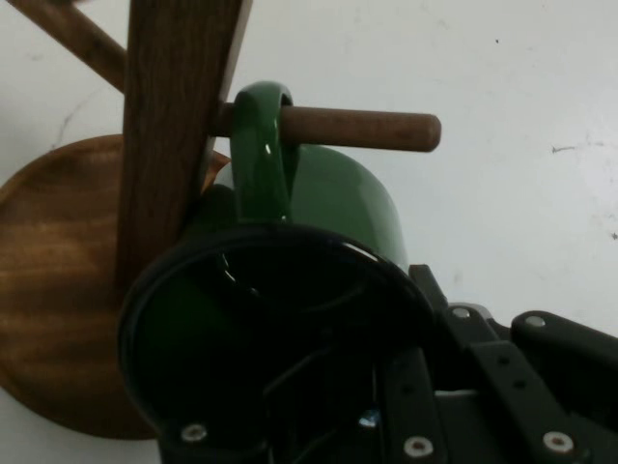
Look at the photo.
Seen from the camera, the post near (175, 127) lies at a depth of 13.4cm.
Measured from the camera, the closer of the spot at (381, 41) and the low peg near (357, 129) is the low peg near (357, 129).
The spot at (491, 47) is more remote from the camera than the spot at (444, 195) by 8.2cm.
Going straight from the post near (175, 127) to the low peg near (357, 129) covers 4.4cm.
